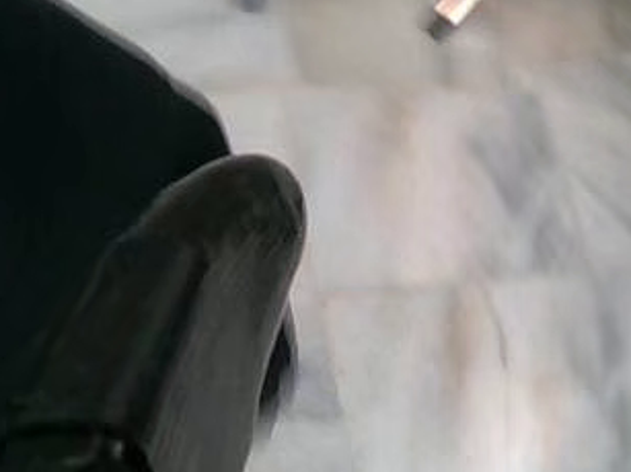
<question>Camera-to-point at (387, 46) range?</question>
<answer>1.028 metres.</answer>
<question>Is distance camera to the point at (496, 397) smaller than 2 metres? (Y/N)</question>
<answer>Y.</answer>
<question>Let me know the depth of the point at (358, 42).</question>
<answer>1.021 metres.</answer>
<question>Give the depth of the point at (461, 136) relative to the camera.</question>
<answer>0.999 metres.</answer>
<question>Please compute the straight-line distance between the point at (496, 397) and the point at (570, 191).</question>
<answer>0.285 metres.</answer>
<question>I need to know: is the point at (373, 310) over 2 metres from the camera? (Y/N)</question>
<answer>N.</answer>
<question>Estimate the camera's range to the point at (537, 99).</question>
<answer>1.047 metres.</answer>
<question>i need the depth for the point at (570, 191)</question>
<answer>1.000 metres.</answer>
